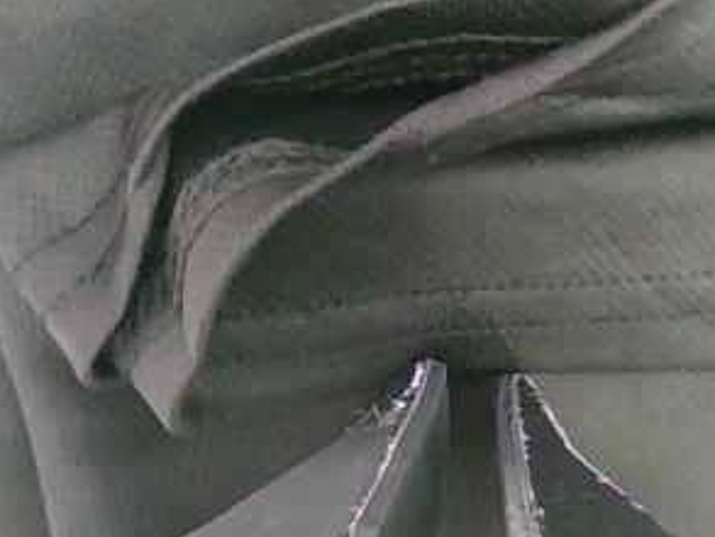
depth check: point <118, 218> beyond point <696, 462>?
A. Yes
B. No
B.
From the camera's point of view, is point <540, 499> or point <511, 362> farther away?
A. point <540, 499>
B. point <511, 362>
B.
How much distance separates the camera from point <423, 140>?
A. 130 mm
B. 77 mm
C. 27 mm
D. 46 mm
A.
Can you estimate how far point <423, 140> is from point <118, 218>?
A. 20 mm
B. 42 mm
C. 10 mm
D. 85 mm
B.
Please report the distance between the lens and point <250, 335>.
A. 133 mm
B. 30 mm
C. 63 mm
A.
Check whether the distance from the camera to point <501, 206> exceeds 70 mm.
A. Yes
B. No
A.
